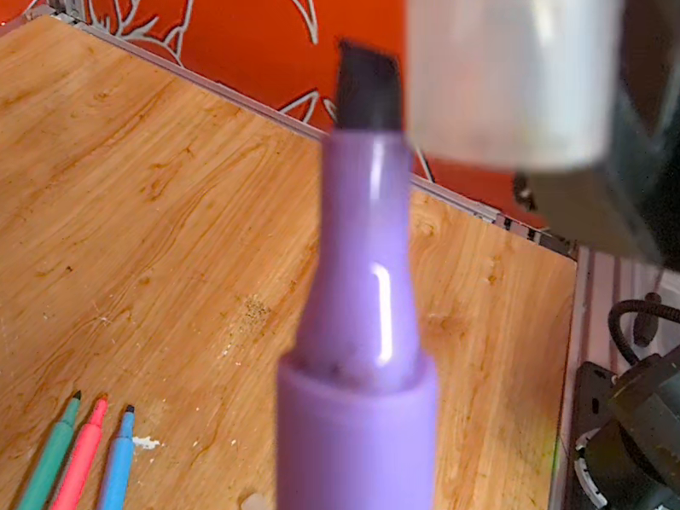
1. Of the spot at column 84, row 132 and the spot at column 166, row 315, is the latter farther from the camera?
No.
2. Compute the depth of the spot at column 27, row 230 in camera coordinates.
50.3cm or so.
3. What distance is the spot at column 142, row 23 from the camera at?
About 76.5cm.
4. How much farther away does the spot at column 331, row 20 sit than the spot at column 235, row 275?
Around 13.6cm deeper.
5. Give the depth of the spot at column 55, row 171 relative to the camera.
I'd estimate 55.3cm.
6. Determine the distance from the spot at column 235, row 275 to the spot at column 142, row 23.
It comes to 43.1cm.
